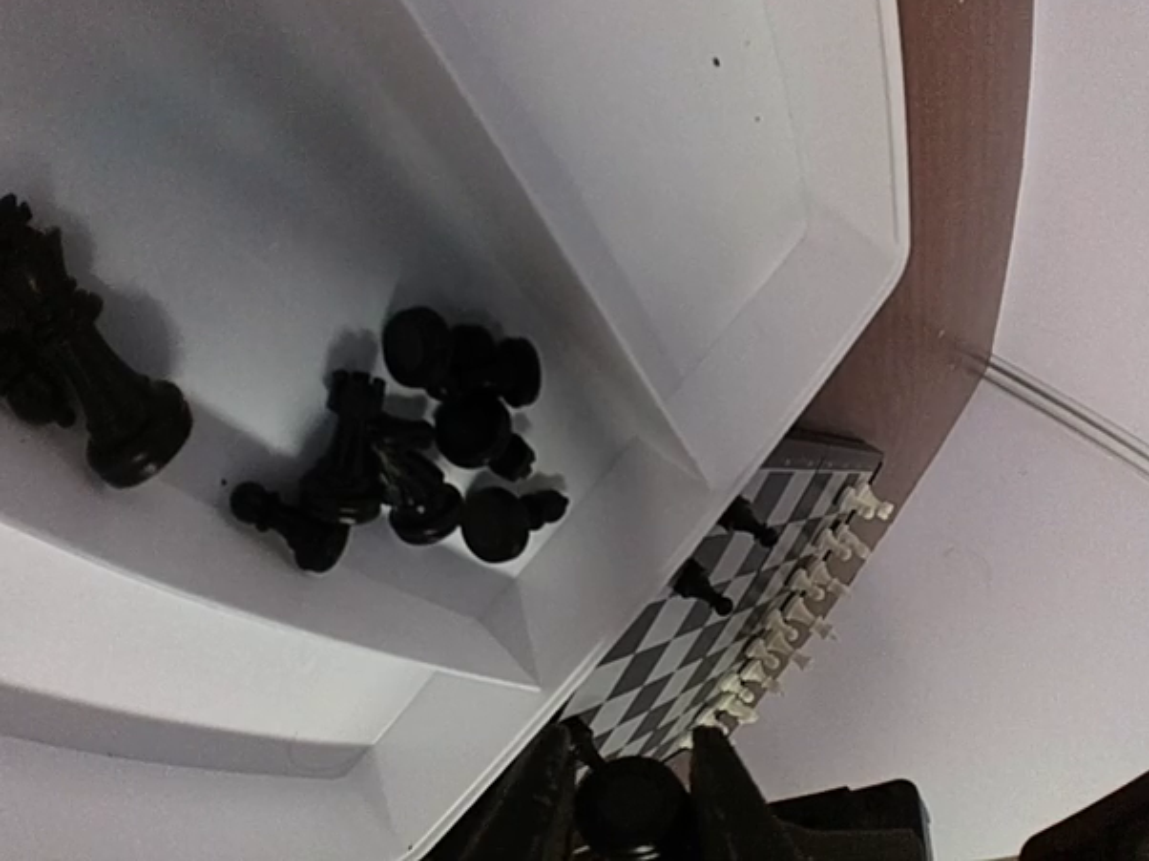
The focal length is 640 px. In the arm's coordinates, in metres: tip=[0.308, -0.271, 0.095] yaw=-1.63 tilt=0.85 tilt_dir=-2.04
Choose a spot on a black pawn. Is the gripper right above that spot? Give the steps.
Black pawn: at (315, 541)
Going straight down, the gripper lands at: (387, 512)
Gap right in the image ≈ -0.017 m
Gap up in the image ≈ 0.006 m, ignoring height (the point only appears below the landing spot because of the viewpoint)
Image right, in the arm's axes = (cos(yaw), sin(yaw)) = (cos(-1.63), sin(-1.63)) = (-0.059, -0.998)
Image up, in the arm's axes = (-sin(yaw), cos(yaw)) = (0.998, -0.059)
Move = gap right × image right + gap up × image up = -0.017 × (-0.059, -0.998) + 0.006 × (0.998, -0.059) = (0.007, 0.017) m
New position = tip + move = (0.308, -0.271) + (0.007, 0.017) = (0.315, -0.254) m
Length of the move = √(0.007² + 0.017²) = 0.018 m
Lined up (within 0.02 m)? 0.018 < 0.02, so yes
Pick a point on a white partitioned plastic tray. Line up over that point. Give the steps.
White partitioned plastic tray: at (625, 155)
Going straight down, the gripper lands at: (387, 512)
Gap right in the image ≈ 0.081 m
Gap up in the image ≈ 0.054 m
Image right, in the arm's axes = (cos(yaw), sin(yaw)) = (cos(-1.63), sin(-1.63)) = (-0.059, -0.998)
Image up, in the arm's axes = (-sin(yaw), cos(yaw)) = (0.998, -0.059)
Move = gap right × image right + gap up × image up = 0.081 × (-0.059, -0.998) + 0.054 × (0.998, -0.059) = (0.049, -0.084) m
New position = tip + move = (0.308, -0.271) + (0.049, -0.084) = (0.357, -0.355) m
Length of the move = √(0.049² + (-0.084)²) = 0.097 m
Already lined up (within 0.02 m)? 0.097 ≥ 0.02, so no
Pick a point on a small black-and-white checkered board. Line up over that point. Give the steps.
Small black-and-white checkered board: at (651, 688)
Going straight down, the gripper lands at: (387, 512)
Gap right in the image ≈ 0.088 m
Gap up in the image ≈ -0.212 m
Image right, in the arm's axes = (cos(yaw), sin(yaw)) = (cos(-1.63), sin(-1.63)) = (-0.059, -0.998)
Image up, in the arm's axes = (-sin(yaw), cos(yaw)) = (0.998, -0.059)
Move = gap right × image right + gap up × image up = 0.088 × (-0.059, -0.998) + (-0.212) × (0.998, -0.059) = (-0.217, -0.075) m
New position = tip + move = (0.308, -0.271) + (-0.217, -0.075) = (0.091, -0.346) m
Length of the move = √((-0.217)² + (-0.075)²) = 0.230 m
Already lined up (within 0.02 m)? 0.230 ≥ 0.02, so no
